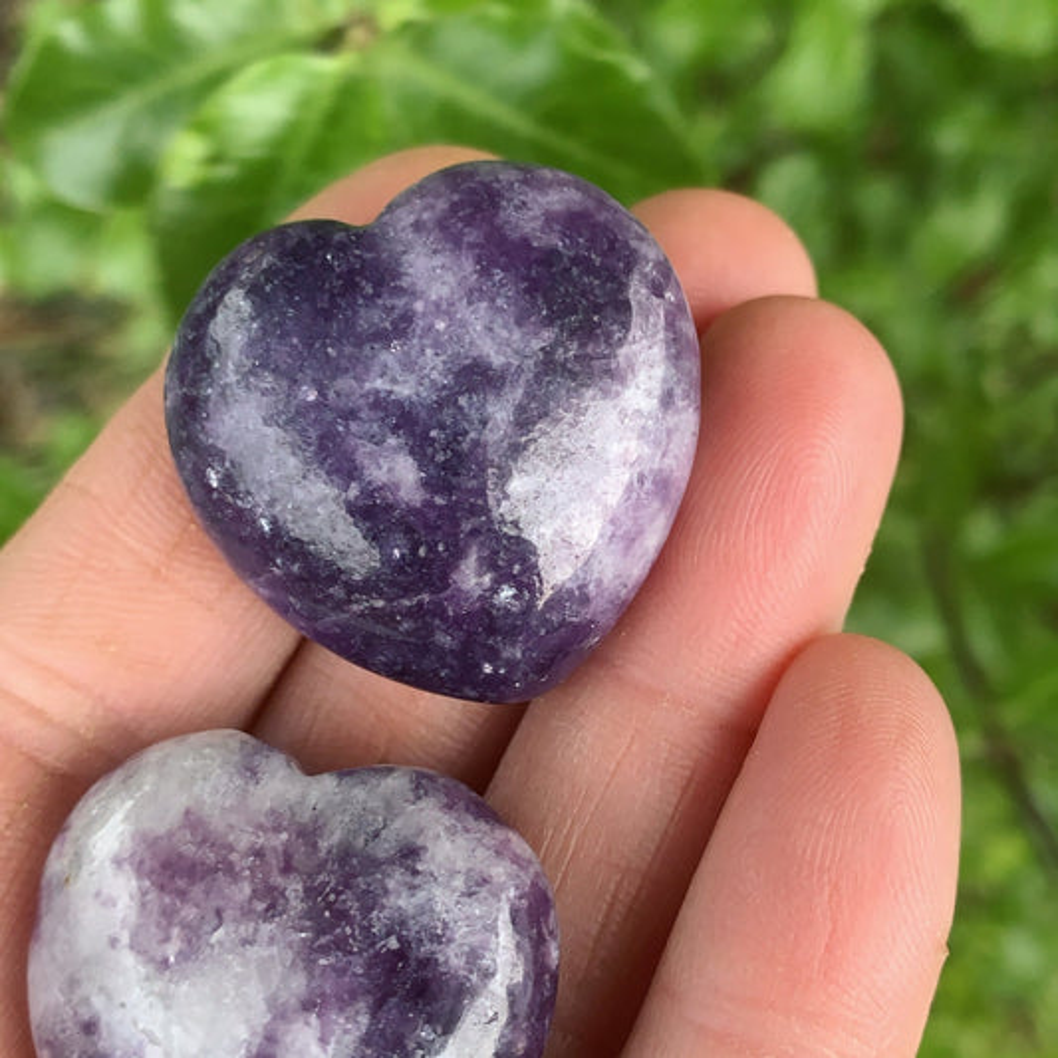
The width of the second heart-shaped stone at 445,425 is 36 millimeters.
Along the camera's viewing axis, the second heart-shaped stone at 445,425 is 127 millimeters out.
